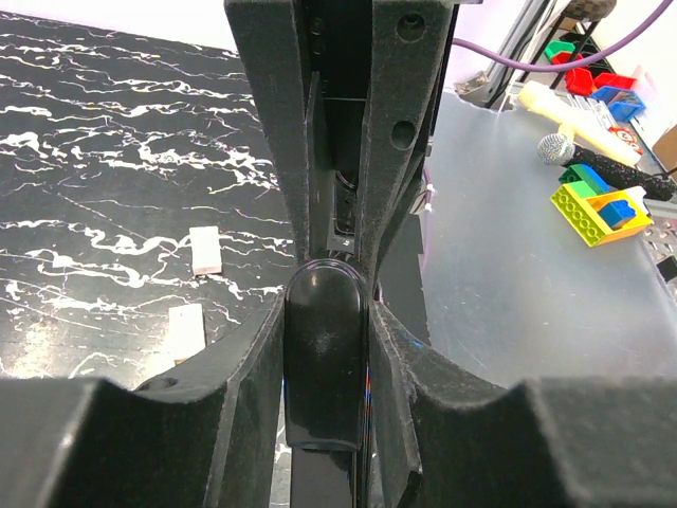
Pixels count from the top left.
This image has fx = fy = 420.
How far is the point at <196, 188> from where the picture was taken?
The point at <196, 188> sits about 50.9cm away.

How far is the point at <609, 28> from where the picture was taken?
The point at <609, 28> sits about 256.8cm away.

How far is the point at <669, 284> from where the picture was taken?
The point at <669, 284> sits about 59.1cm away.

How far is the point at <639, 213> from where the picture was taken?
The point at <639, 213> sits about 61.0cm away.

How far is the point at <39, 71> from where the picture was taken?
The point at <39, 71> sits about 56.3cm away.

